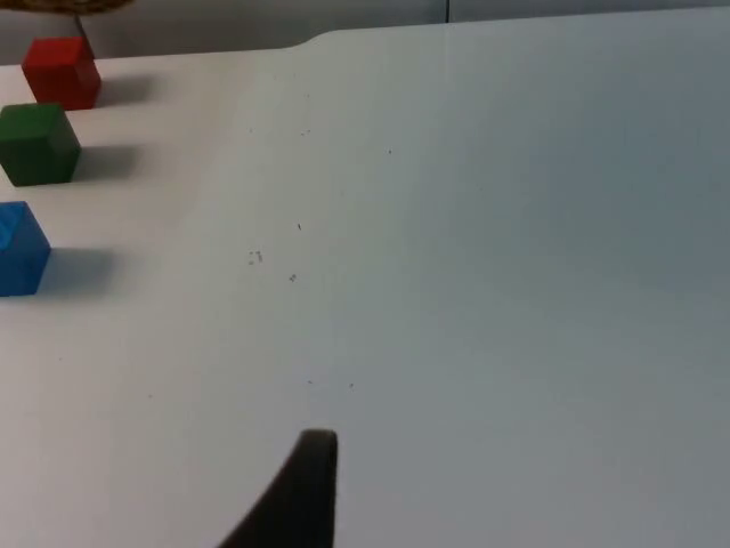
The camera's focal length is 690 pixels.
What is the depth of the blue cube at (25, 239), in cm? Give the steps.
Actual span ≈ 6.8 cm
Opposite edges: (25, 202), (25, 295)
Apparent span = 295 - 202 = 93 px
Depth = focal length * actual span / apparent span = 690 * 6.8 / 93 = 50.5 cm
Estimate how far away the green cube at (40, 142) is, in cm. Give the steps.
Actual span ≈ 6.6 cm
Opposite edges: (40, 104), (40, 184)
Apparent span = 184 - 104 = 80 px
Depth = focal length * actual span / apparent span = 690 * 6.6 / 80 = 56.9 cm
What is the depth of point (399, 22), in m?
0.770
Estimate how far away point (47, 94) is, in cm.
65.6
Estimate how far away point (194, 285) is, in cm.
51.7
